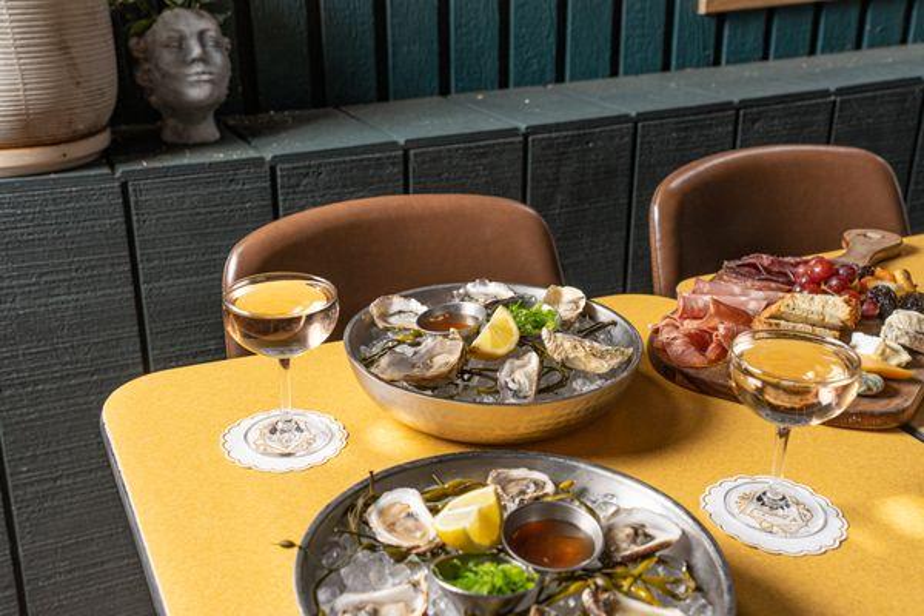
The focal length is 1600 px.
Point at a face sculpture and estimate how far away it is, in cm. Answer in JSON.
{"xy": [184, 73], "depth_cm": 188.9}
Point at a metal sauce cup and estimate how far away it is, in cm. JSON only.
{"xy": [553, 515], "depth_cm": 103.3}
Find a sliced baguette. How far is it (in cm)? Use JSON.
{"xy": [815, 310], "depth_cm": 133.9}
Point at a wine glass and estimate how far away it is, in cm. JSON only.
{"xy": [786, 404], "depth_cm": 108.0}
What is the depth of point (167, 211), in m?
1.82
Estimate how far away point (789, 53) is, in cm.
258.1
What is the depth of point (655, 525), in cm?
102.5
